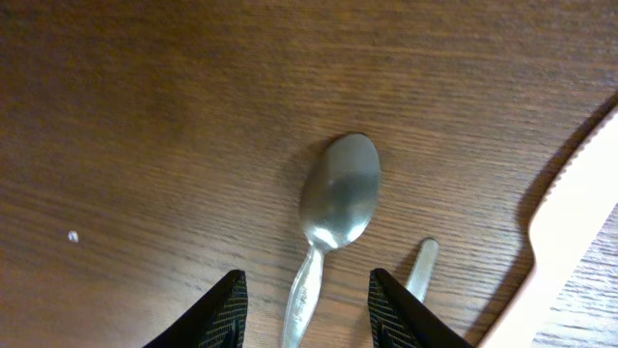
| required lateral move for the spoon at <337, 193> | right |
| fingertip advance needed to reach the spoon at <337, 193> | 3.5cm |
